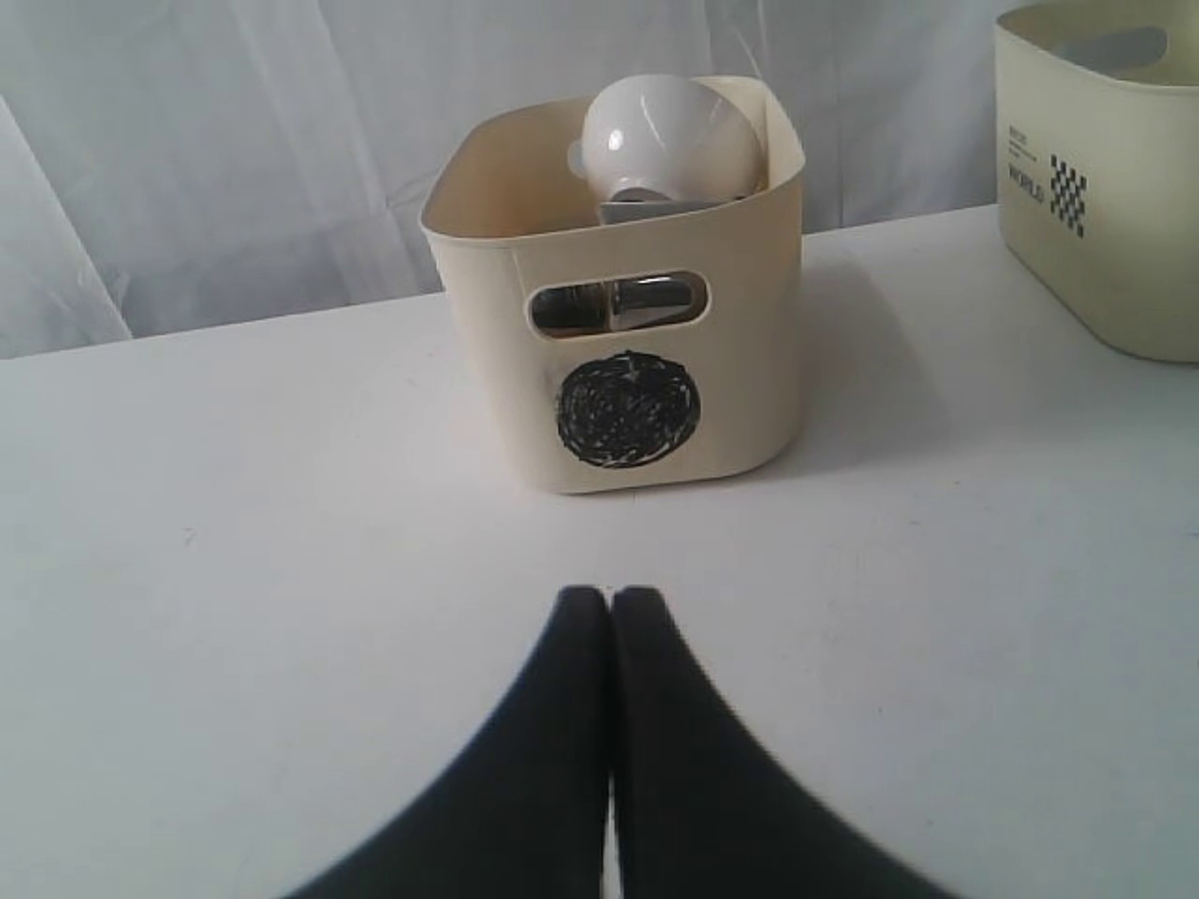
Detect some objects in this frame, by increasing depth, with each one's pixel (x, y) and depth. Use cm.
1. beige storage bin: [1098, 100]; 44.1 cm
2. white round object: [656, 137]; 50.7 cm
3. beige storage bin: [508, 220]; 57.6 cm

